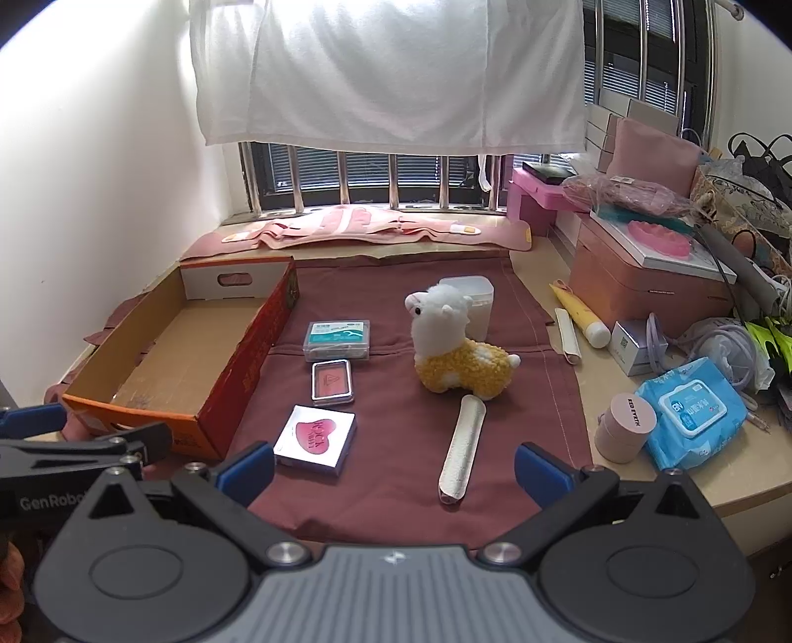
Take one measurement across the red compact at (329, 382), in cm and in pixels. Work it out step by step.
Physical span ~ 4.7 cm
Opposite edges: (311, 384), (352, 380)
Apparent span = sqrt((352 - 311)**2 + (384 - 380)**2) = 41 px
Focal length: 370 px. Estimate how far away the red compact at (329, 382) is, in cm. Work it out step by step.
Distance = focal length * physical span / apparent span = 370 * 4.7 / 41 = 42.4 cm
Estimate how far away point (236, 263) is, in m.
0.554
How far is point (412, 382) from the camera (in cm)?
42.7
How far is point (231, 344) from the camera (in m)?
0.492
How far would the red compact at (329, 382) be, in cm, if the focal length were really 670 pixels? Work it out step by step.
Distance = focal length * physical span / apparent span = 670 * 4.7 / 41 = 76.8 cm
